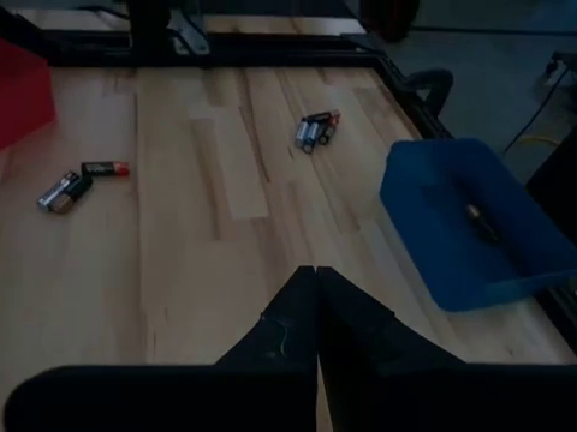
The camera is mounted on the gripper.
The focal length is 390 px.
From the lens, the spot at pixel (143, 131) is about 48.4 centimeters away.
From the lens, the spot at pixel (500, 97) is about 251.2 centimeters away.
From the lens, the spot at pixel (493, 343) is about 36.3 centimeters away.
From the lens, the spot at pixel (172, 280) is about 35.4 centimeters away.
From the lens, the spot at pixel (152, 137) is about 47.8 centimeters away.
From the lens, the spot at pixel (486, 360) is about 35.1 centimeters away.
